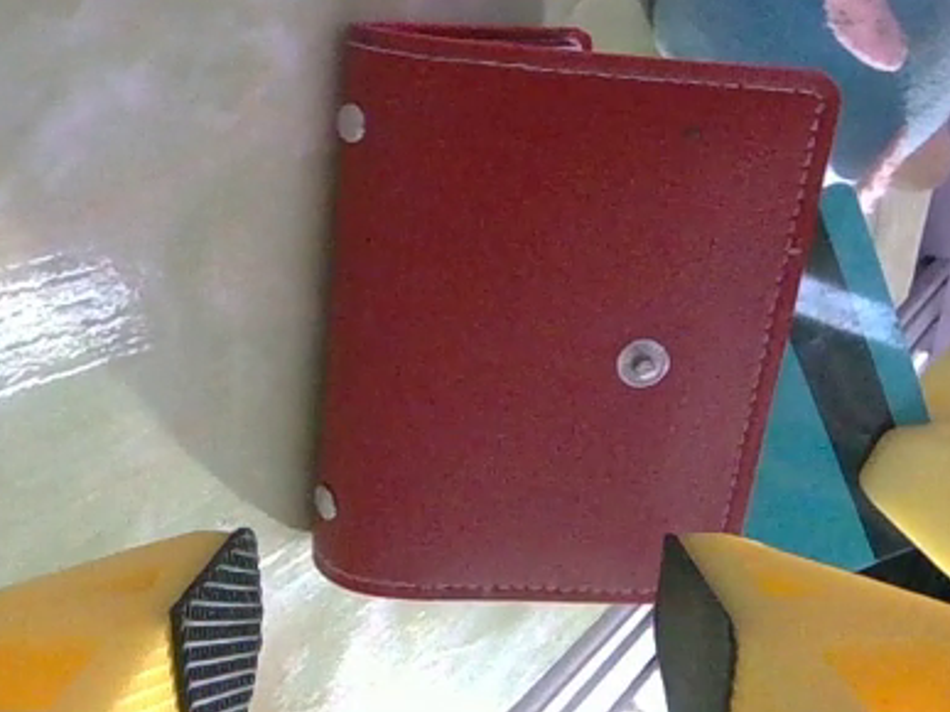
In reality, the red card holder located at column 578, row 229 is 8.0 centimetres wide.
